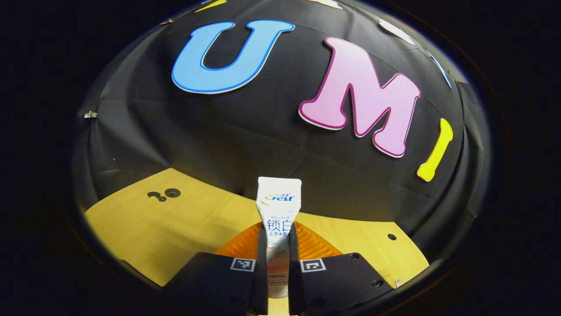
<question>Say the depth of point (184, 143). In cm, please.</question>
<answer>35.4cm</answer>
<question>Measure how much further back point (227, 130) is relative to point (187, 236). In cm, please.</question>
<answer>11.0cm</answer>
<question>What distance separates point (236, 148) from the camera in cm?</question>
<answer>34.8cm</answer>
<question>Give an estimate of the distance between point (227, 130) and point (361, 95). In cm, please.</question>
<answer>34.0cm</answer>
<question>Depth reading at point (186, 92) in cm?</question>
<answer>27.5cm</answer>
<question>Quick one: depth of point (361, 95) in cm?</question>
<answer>25.4cm</answer>
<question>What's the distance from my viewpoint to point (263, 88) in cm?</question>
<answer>27.3cm</answer>
